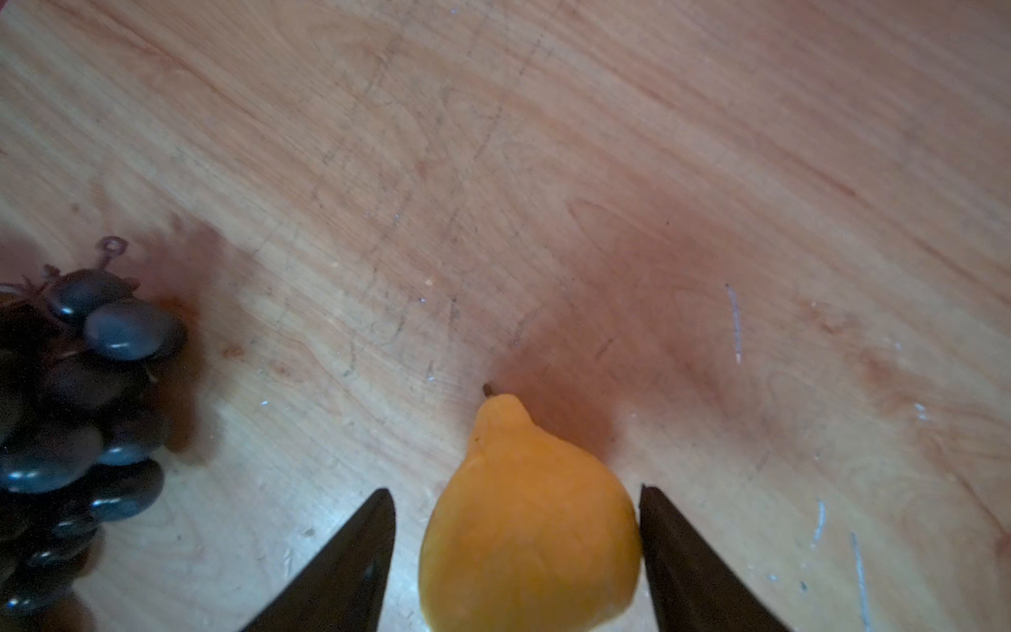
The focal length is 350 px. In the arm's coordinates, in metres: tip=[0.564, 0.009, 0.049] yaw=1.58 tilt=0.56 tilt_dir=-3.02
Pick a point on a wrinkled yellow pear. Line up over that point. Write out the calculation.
Wrinkled yellow pear: at (531, 547)
Where the gripper would land: (511, 509)
Offset right in the picture: about 0.005 m
Offset up in the picture: about 0.003 m
Picture right, in the arm's axes = (cos(yaw), sin(yaw)) = (cos(1.58), sin(1.58)) = (-0.009, 1.000)
Picture up, in the arm's axes = (-sin(yaw), cos(yaw)) = (-1.000, -0.009)
Move = offset right * picture right + offset up * picture up = 0.005 * (-0.009, 1.000) + 0.003 * (-1.000, -0.009) = (-0.003, 0.005) m
Target = tip + move = (0.564, 0.009) + (-0.003, 0.005) = (0.561, 0.014) m
Distance to move = sqrt((-0.003)^2 + 0.005^2) = 0.006 m
Lined up already (within 0.02 m)? 0.006 < 0.02, so yes
